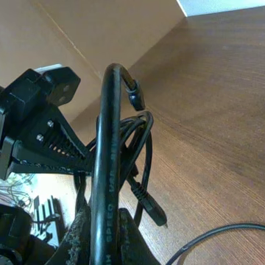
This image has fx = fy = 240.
Input: Estimate the camera's range to the spot at pixel (39, 50). (Unit: centimeters) Leave out the unit.
Output: 79.4
Input: From the camera, how far is the spot at pixel (57, 177) (centimeters)? Leave out the unit.
Output: 67.7
Input: From this vantage point, how far off is the spot at pixel (98, 58) (centimeters)? Leave out the unit.
Output: 87.7
Input: Need depth of the spot at pixel (153, 161) from the camera. (Unit: centimeters) Leave out the unit.
Output: 49.5
Input: Need depth of the spot at pixel (149, 238) from the camera. (Unit: centimeters) Leave out the unit.
Output: 37.8
Input: Is the gap between the camera and the spot at pixel (210, 188) smaller than 90 cm?
Output: Yes
Input: Guess how far the spot at pixel (177, 176) is from the lens. (Unit: centimeters) Leave out the unit.
Output: 43.0
Input: what is distance between the spot at pixel (98, 58) and the spot at pixel (153, 161)
(Unit: centimeters) Leave out the unit.
Output: 53.4
